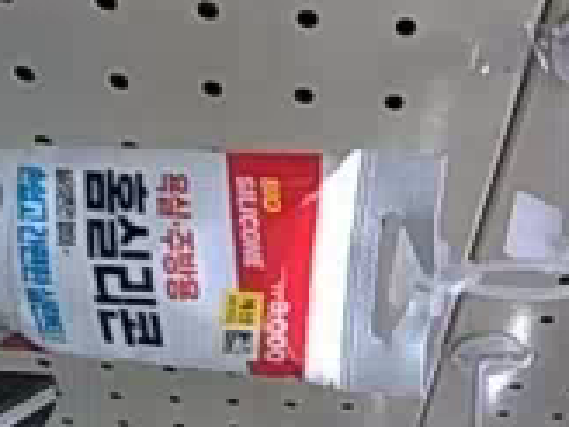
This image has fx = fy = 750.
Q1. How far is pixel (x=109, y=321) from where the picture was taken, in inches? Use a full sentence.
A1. The range from the camera to pixel (x=109, y=321) is 6.3 inches.

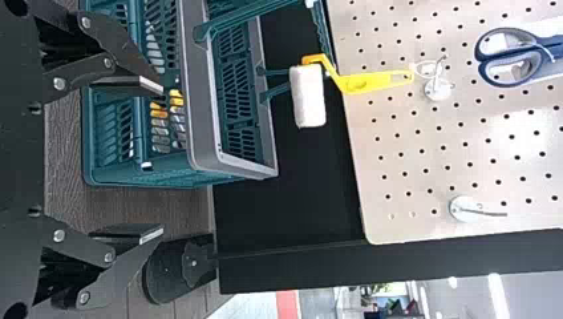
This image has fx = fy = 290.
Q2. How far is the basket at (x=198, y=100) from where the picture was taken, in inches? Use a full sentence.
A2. The range from the camera to the basket at (x=198, y=100) is 10.7 inches.

